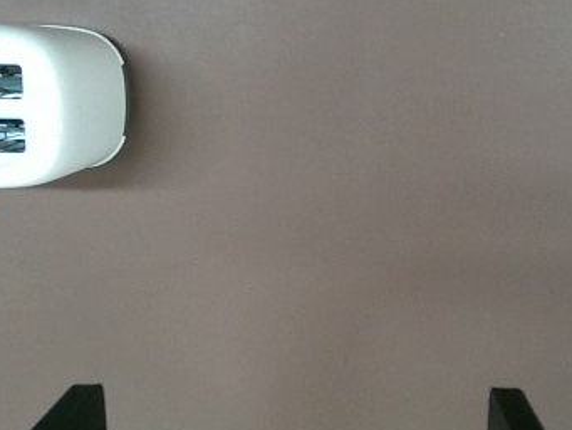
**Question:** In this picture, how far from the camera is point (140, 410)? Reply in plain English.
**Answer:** The range from the camera to point (140, 410) is 73.8 cm.

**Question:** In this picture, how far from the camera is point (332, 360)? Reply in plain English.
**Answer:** The range from the camera to point (332, 360) is 70.9 cm.

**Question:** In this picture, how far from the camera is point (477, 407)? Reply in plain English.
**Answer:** The range from the camera to point (477, 407) is 70.9 cm.

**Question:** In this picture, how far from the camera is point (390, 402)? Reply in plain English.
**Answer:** The range from the camera to point (390, 402) is 71.5 cm.

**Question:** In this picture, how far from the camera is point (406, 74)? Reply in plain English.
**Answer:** The range from the camera to point (406, 74) is 63.7 cm.

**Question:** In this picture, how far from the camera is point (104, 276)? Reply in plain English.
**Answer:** The range from the camera to point (104, 276) is 70.7 cm.

